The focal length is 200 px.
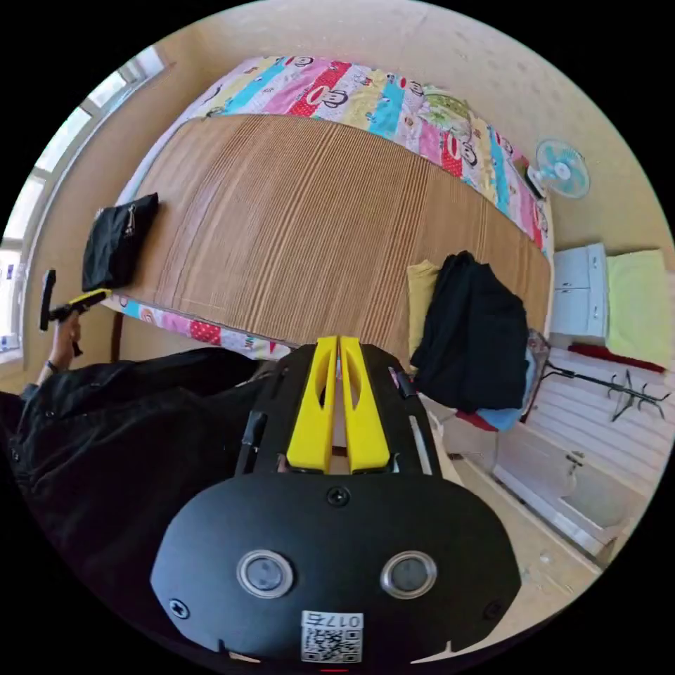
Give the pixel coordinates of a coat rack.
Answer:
(619, 390)

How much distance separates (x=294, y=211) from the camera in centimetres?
41.7

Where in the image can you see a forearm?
(60, 348)

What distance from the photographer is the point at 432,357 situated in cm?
38.2

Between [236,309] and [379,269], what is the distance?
36.0cm

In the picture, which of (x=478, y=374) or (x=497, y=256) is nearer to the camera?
(x=478, y=374)

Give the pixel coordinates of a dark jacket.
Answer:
(119, 450)

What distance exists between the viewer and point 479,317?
33.2 cm

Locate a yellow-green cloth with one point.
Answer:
(637,302)

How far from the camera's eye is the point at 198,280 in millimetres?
418

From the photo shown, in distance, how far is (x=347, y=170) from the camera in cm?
41.3

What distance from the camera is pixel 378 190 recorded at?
42.9 centimetres

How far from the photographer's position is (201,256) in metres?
0.412

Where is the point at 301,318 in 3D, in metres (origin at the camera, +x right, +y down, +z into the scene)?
(-0.079, -0.062, 0.449)

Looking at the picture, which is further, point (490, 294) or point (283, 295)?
point (283, 295)

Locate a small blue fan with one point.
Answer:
[561, 169]

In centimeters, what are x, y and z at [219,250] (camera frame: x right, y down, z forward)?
(-29.6, -24.0, 41.5)

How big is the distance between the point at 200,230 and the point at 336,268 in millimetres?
389

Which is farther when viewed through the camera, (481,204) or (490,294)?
(481,204)

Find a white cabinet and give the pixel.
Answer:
[578, 292]

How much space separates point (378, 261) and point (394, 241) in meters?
0.075

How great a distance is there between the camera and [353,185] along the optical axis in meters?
0.422

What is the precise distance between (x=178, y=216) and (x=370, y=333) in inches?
25.46
